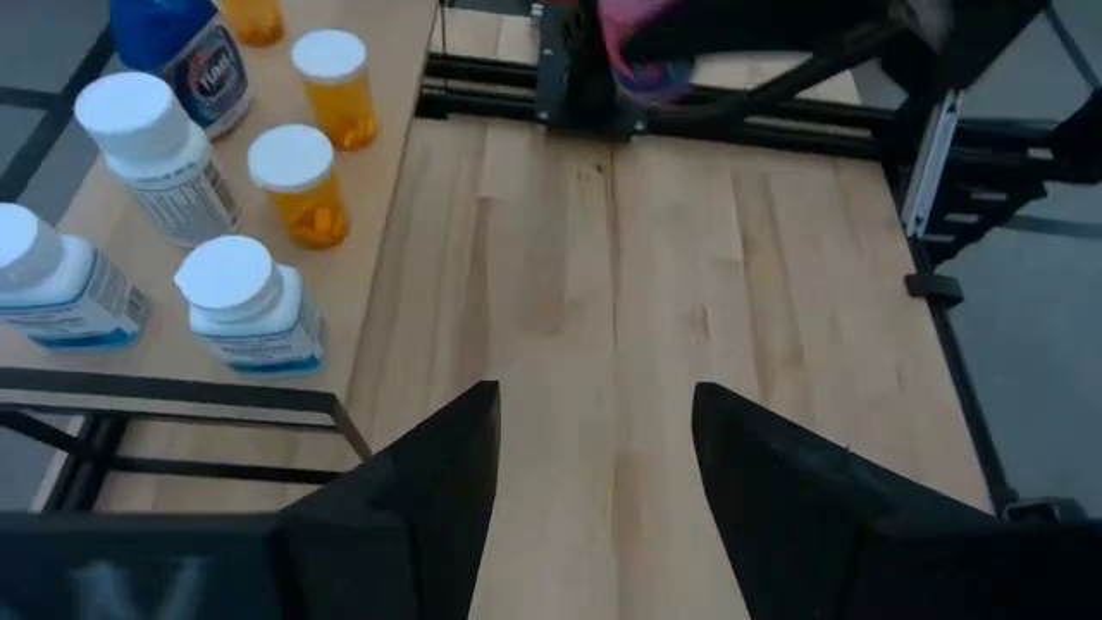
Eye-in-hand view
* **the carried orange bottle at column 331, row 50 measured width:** 1.6 inches
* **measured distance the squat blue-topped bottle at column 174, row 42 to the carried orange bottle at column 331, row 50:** 3.4 inches
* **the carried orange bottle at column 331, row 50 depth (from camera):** 13.6 inches
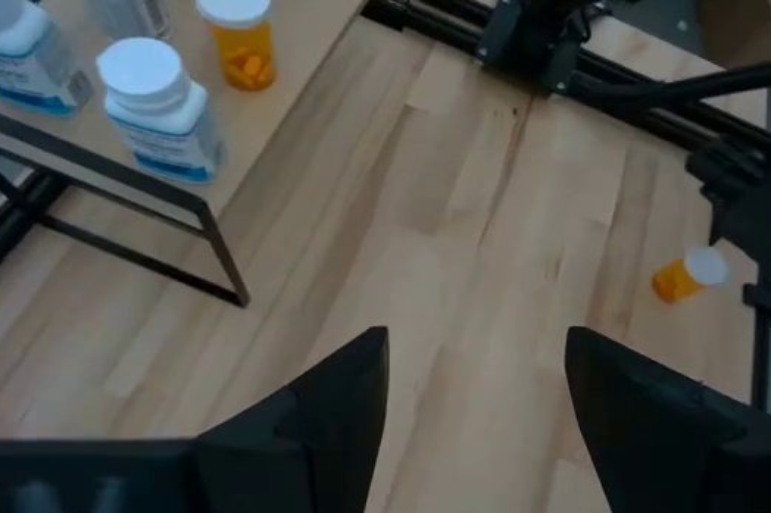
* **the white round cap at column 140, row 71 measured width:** 1.5 inches
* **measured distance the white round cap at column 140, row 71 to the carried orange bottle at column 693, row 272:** 19.2 inches
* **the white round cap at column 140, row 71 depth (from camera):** 9.7 inches
